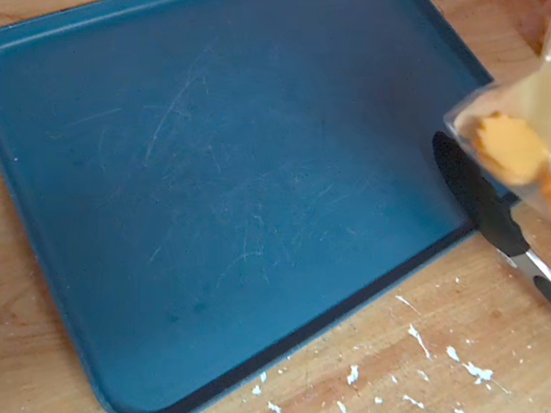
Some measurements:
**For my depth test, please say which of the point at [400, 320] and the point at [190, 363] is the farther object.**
point at [400, 320]

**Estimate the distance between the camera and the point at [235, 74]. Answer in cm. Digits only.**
37.2

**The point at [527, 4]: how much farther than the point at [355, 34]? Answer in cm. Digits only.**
9.2

